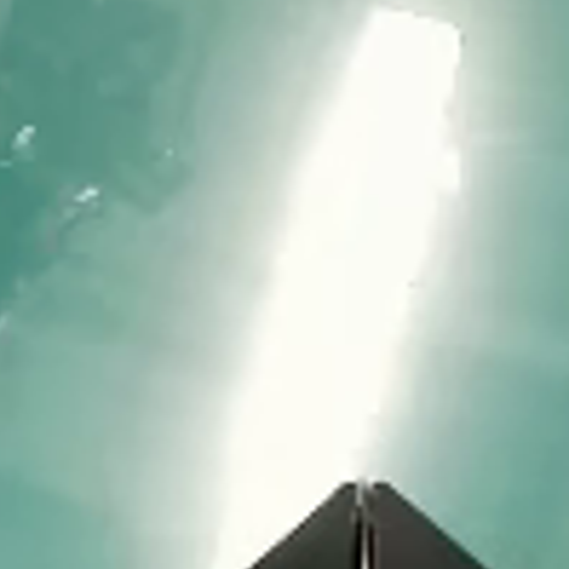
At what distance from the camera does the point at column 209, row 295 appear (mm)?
About 370 mm.
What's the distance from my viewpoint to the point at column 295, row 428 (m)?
About 0.364 m.
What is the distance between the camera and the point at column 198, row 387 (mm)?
About 373 mm.
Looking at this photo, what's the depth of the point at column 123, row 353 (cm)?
About 38.1 cm.
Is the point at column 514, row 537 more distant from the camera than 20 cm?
Yes.
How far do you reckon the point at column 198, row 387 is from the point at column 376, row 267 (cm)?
About 6.3 cm.
